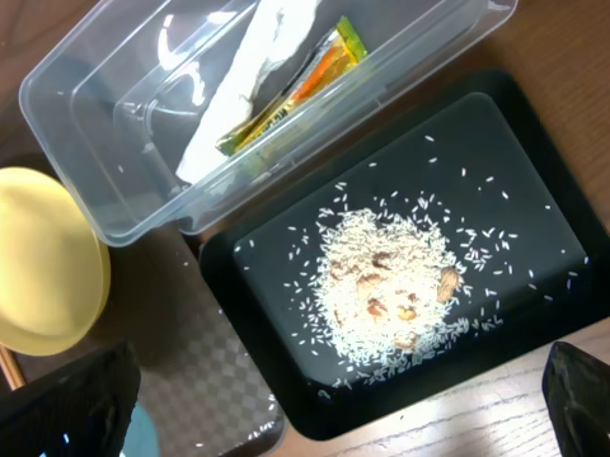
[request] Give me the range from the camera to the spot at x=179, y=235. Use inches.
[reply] 15.1 in
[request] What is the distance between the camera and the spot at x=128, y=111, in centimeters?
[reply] 37.1 cm
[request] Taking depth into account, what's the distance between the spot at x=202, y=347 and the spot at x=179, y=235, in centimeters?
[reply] 10.7 cm
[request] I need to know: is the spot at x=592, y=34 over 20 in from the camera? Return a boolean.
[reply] false
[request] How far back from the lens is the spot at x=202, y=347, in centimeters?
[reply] 39.3 cm
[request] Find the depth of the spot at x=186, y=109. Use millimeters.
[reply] 363 mm
